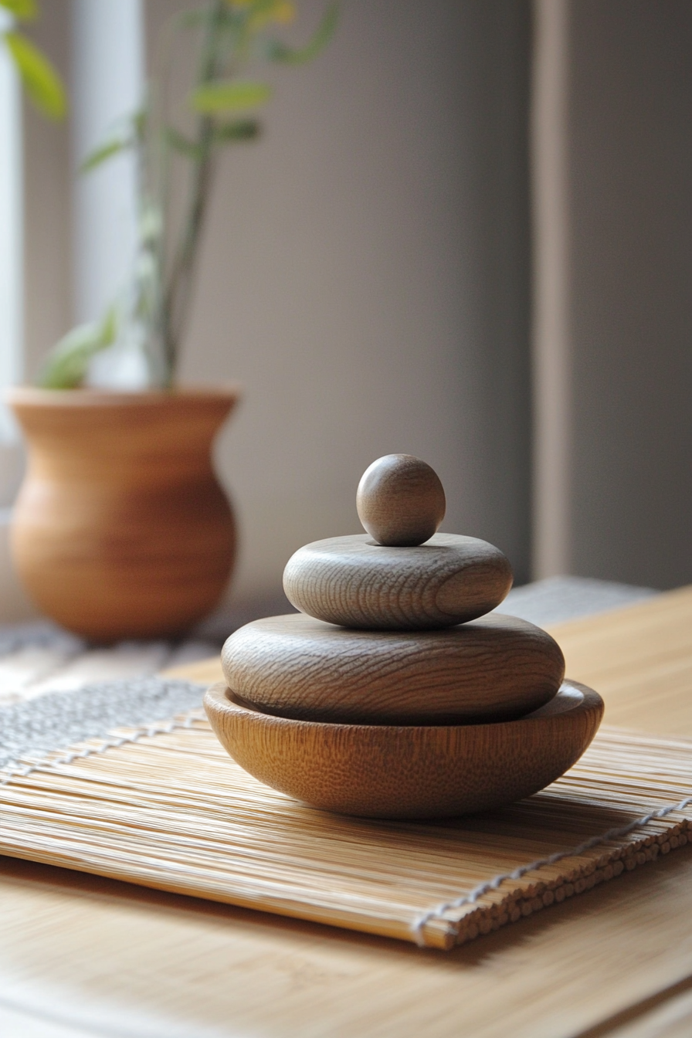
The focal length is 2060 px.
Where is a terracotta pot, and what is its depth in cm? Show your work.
Location: (123, 509)
Endpoints: (114, 392), (133, 636)
Span in pixels = sqrt((133 - 114)**2 + (636 - 392)**2) = 245 px
True span ~ 15.3 cm
Depth = focal length * true span / span in pixels = 2060 * 15.3 / 245 = 128.6 cm
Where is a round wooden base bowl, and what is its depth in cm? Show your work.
Location: (407, 756)
Endpoints: (232, 756), (584, 750)
Span in pixels = sqrt((584 - 232)**2 + (756 - 750)**2) = 352 px
True span ~ 9.8 cm
Depth = focal length * true span / span in pixels = 2060 * 9.8 / 352 = 57.4 cm
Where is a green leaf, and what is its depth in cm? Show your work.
Location: (78, 352)
Endpoints: (44, 387), (117, 310)
Span in pixels = sqrt((117 - 44)**2 + (387 - 310)**2) = 106 px
True span ~ 6.9 cm
Depth = focal length * true span / span in pixels = 2060 * 6.9 / 106 = 134.1 cm
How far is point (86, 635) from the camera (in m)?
1.334
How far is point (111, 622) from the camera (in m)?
1.307
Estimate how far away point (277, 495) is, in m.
1.657
